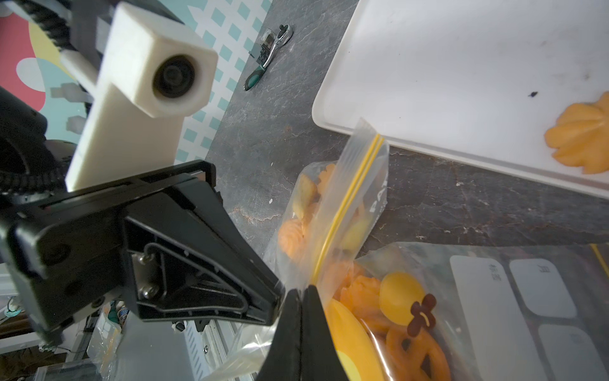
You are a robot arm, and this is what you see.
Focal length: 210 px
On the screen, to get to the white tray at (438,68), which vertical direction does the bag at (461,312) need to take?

up

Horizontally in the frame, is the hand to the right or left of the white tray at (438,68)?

left

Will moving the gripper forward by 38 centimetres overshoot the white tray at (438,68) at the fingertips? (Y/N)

Y

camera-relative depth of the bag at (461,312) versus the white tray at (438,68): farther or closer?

closer

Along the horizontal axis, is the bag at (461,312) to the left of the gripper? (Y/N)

N

